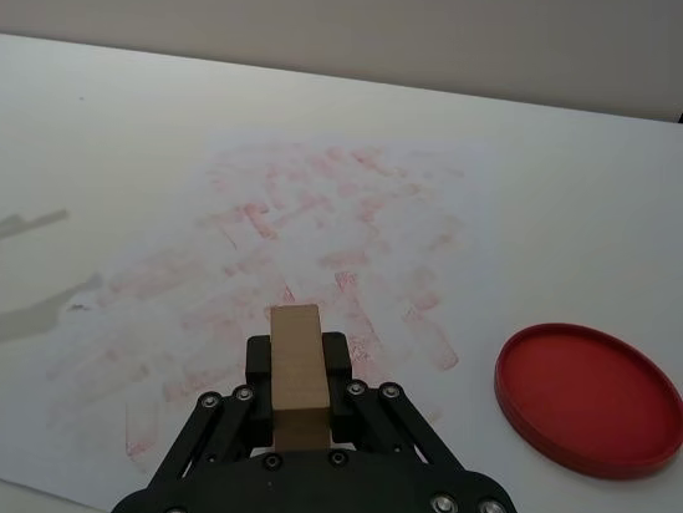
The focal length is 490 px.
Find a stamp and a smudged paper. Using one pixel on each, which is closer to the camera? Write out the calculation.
Stamp: at (297, 376), depth ≈ 14.9 cm
Smudged paper: at (297, 224), depth ≈ 28.9 cm
Comparison: 14.9 < 28.9
Closer to the camera: stamp
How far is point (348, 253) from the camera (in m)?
0.27
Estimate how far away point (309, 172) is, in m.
0.34
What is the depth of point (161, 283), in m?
0.26
